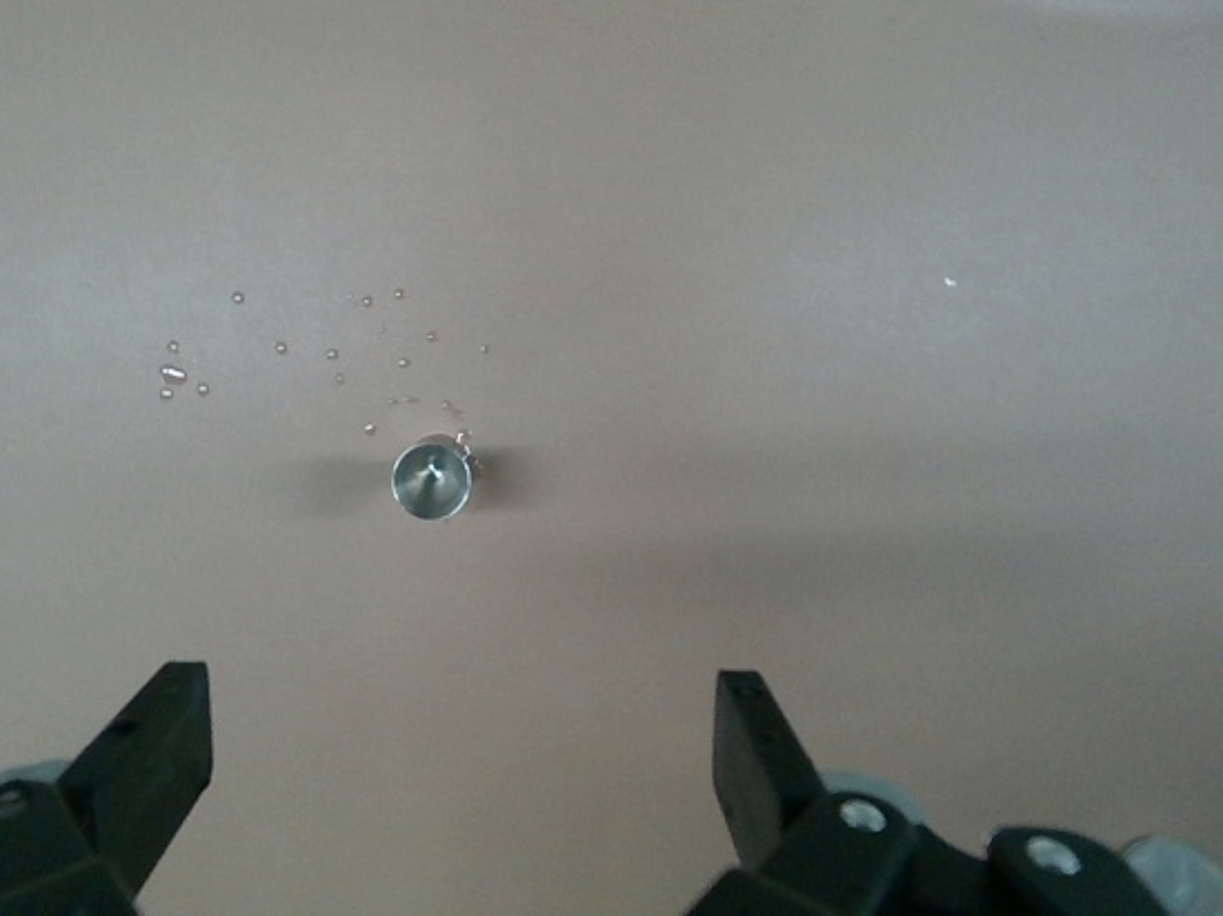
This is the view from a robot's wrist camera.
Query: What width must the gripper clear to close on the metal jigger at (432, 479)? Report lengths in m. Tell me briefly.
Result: To grasp the metal jigger at (432, 479), the gripper must open about 0.049 m.
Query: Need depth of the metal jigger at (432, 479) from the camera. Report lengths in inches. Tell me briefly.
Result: In this image, the depth of the metal jigger at (432, 479) is roughly 21.0 in.
